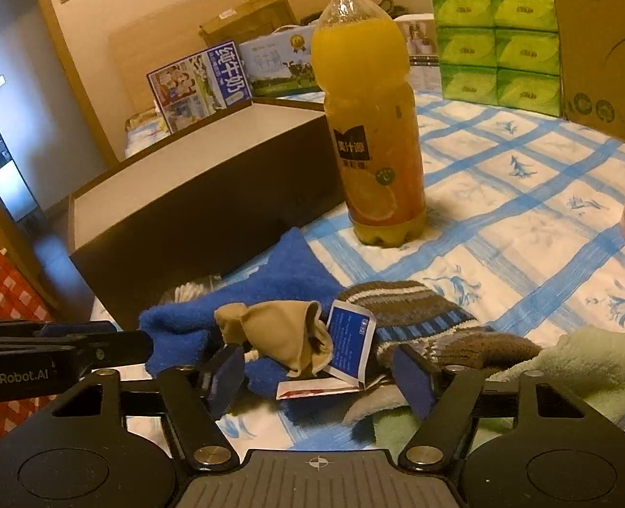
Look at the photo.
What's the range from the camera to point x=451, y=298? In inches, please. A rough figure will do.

12in

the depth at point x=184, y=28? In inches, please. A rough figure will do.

57in

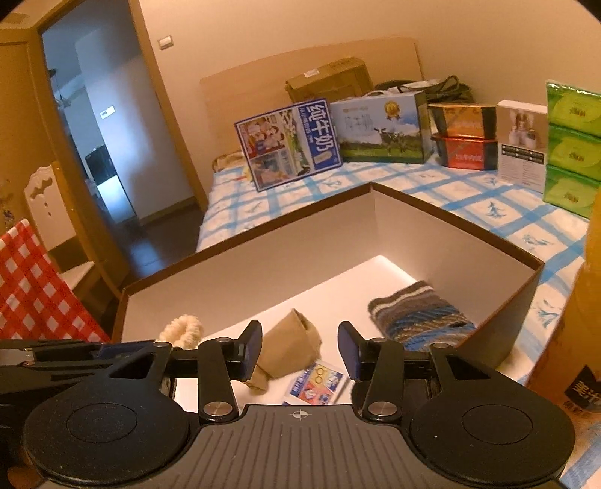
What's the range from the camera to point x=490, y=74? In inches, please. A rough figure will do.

35in

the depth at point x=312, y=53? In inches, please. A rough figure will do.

50in

